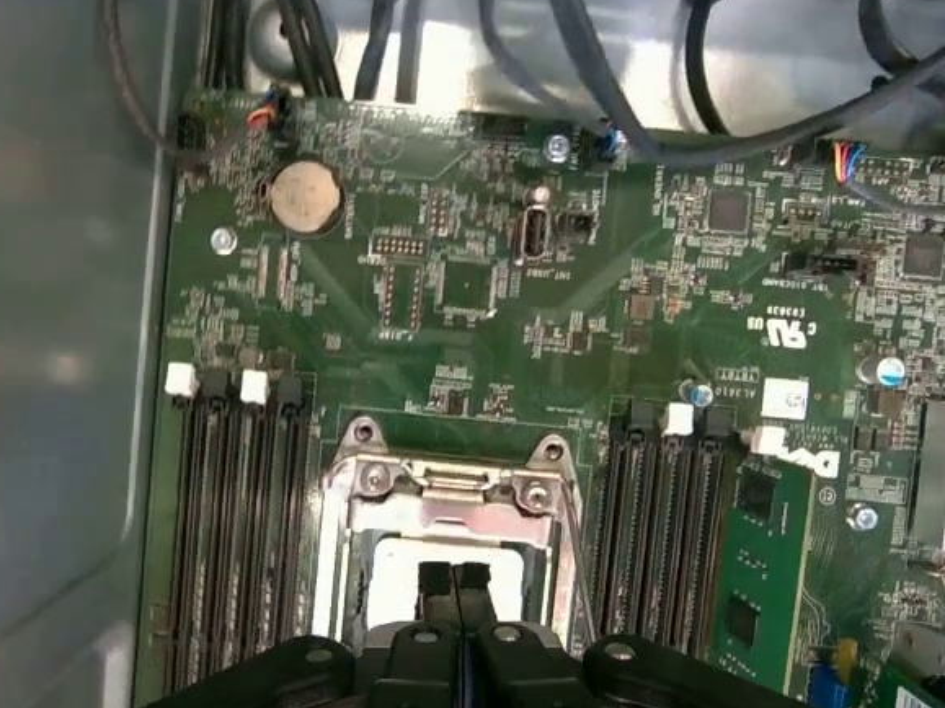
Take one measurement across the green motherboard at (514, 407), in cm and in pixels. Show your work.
True size ≈ 22.4 cm
Edges: (159, 400), (921, 417)
Size in the image = √((921 - 159)² + (417 - 400)²) = 762 px
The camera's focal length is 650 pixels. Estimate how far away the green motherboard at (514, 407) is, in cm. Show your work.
Depth = focal length × true size / size in the image = 650 × 22.4 / 762 = 19.1 cm
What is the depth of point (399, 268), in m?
0.189
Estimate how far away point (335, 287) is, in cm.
19.0
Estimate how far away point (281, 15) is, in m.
0.197
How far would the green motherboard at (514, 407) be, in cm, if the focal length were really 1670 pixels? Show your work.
Depth = focal length × true size / size in the image = 1670 × 22.4 / 762 = 49.1 cm
